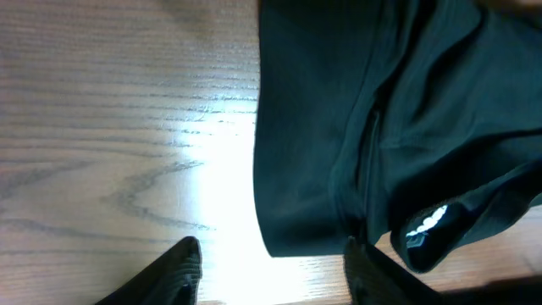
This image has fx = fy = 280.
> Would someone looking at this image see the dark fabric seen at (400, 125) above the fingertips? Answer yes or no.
Yes.
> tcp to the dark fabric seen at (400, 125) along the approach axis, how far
112 millimetres.
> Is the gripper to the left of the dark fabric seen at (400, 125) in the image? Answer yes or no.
Yes.
